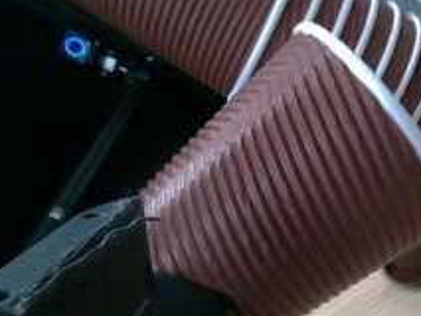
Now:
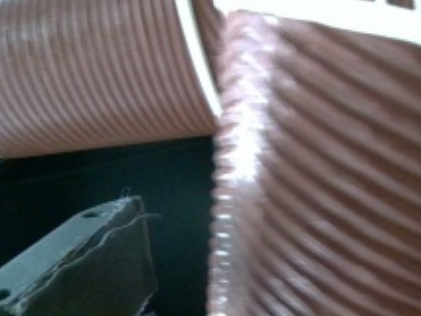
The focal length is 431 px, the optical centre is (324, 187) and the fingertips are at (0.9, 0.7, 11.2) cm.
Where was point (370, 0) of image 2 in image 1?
[391, 92]
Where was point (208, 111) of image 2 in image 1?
[237, 72]
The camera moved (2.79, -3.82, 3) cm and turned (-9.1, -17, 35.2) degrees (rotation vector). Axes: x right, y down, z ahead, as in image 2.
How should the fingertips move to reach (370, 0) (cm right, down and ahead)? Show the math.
In image 1: (391, 92)
Lens distortion: small
Without the rotation = (391, 92) rotated by (9.1, 17, -35.2) degrees = (430, -55)
Parallax in x = 430 − 370 = 60 px
Pixels from centre = 430 − 324 = 106 px
Depth = (focal length × move right − pixels from centre × move ahead) ÷ parallax = (431 × 2.79 − 106 × 3) ÷ 60 = (1202.49 − 318) ÷ 60 = 884.49 ÷ 60 = 14.7 cm
Right of the camera = (x − centre x) × depth ÷ focal length = (370 − 324) × 14.7 ÷ 431 = 1.6 cm
Down from the camera = (y − centre y) × depth ÷ focal length = (0 − 187) × 14.7 ÷ 431 = -6.4 cm
From the fingertips = (right, down, depth) − fingertips = (1.6, -6.4, 14.7) − (0.9, 0.7, 11.2) = (0.7, -7.1, 3.5) cm
Is that point where the fingertips would close? no
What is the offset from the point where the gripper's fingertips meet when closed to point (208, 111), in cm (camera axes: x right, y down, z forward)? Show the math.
In image 1: (237, 72)
Lens distortion: small
Without the rotation = (237, 72) rotated by (9.1, 17, -35.2) degrees = (286, 40)
Parallax in x = 286 − 208 = 78 px
Pixels from centre = 286 − 324 = -38 px
Depth = (focal length × move right − pixels from centre × move ahead) ÷ parallax = (431 × 2.79 − (-38) × 3) ÷ 78 = (1202.49 − (-114)) ÷ 78 = 1316.49 ÷ 78 = 16.9 cm
Right of the camera = (x − centre x) × depth ÷ focal length = (208 − 324) × 16.9 ÷ 431 = -4.5 cm
Down from the camera = (y − centre y) × depth ÷ focal length = (111 − 187) × 16.9 ÷ 431 = -3.0 cm
From the fingertips = (right, down, depth) − fingertips = (-4.5, -3.0, 16.9) − (0.9, 0.7, 11.2) = (-5.4, -3.7, 5.7) cm
Is that point where the fingertips would close? no
